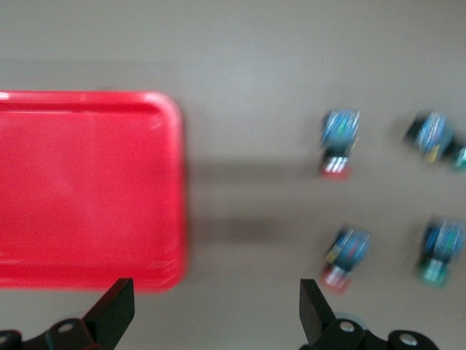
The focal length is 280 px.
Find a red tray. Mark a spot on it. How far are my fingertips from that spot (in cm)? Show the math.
Where the fingertips would meet: at (217, 285), depth: about 16.4 cm
Red tray: at (92, 178), depth: about 37.8 cm
Forward = object depth - fingertip depth = 37.8 - 16.4 = 21.4 cm
Right of the fingertips: about -18.1 cm
Down from the fingertips: about -6.2 cm
Distance = sqrt(forward^2 + right^2 + down^2) = sqrt(21.4^2 + (-18.1)^2 + (-6.2)^2) = 28.7 cm
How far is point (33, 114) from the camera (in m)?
0.361
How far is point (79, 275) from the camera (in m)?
0.397
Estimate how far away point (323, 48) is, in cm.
34.2
